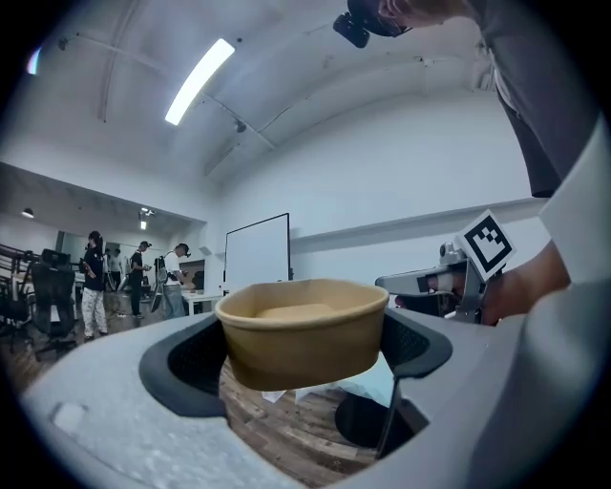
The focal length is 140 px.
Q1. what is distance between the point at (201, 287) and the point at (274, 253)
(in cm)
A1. 243.0 centimetres.

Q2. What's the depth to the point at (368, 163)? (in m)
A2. 1.315 metres.

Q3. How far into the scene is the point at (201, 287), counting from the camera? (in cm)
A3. 269.9 centimetres.

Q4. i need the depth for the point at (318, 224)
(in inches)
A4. 59.3 inches.

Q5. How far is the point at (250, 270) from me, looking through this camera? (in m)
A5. 1.683 metres.

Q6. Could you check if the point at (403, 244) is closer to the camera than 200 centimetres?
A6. Yes.

